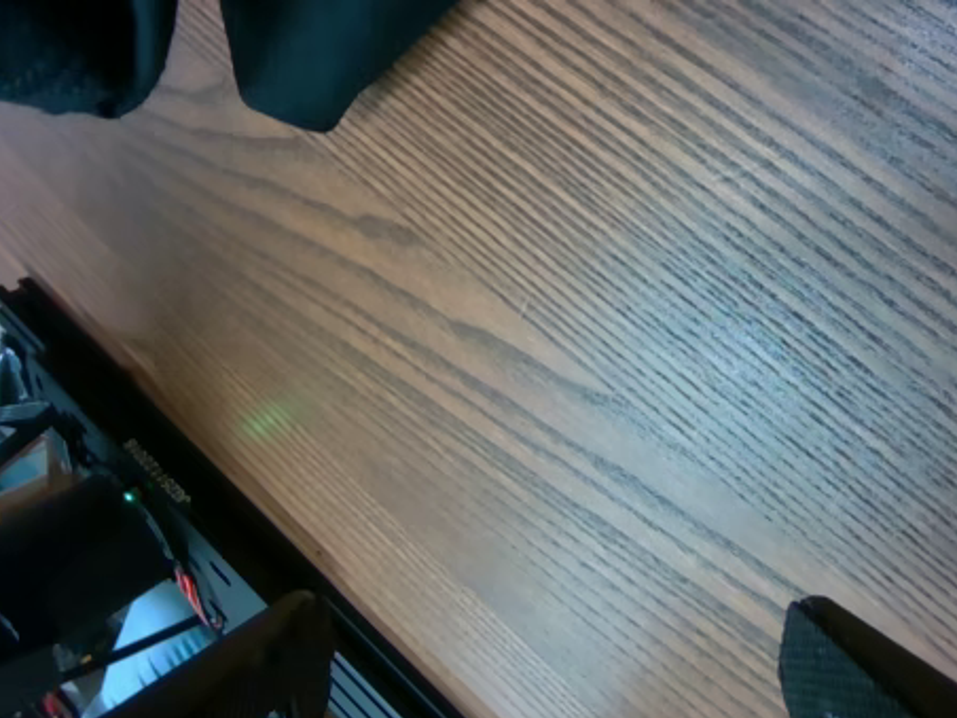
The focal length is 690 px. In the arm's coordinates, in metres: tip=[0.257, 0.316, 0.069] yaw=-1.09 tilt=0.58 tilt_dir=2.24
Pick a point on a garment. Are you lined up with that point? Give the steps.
Garment: at (295, 70)
Spot straight below the gripper: (749, 384)
Offset right in the picture ~ -0.130 m
Offset up in the picture ~ 0.056 m
Picture right, in the arm's axes = (cos(yaw), sin(yaw)) = (cos(-1.09), sin(-1.09)) = (0.462, -0.887)
Picture up, in the arm's axes = (-sin(yaw), cos(yaw)) = (0.887, 0.462)
Move = offset right * picture right + offset up * picture up = -0.130 * (0.462, -0.887) + 0.056 * (0.887, 0.462) = (-0.010, 0.141) m
Goal = tip + move = (0.257, 0.316) + (-0.010, 0.141) = (0.247, 0.457) m
Distance to move = sqrt((-0.010)**2 + 0.141**2) = 0.141 m
Lined up (within 0.02 m)? 0.141 >= 0.02, so no
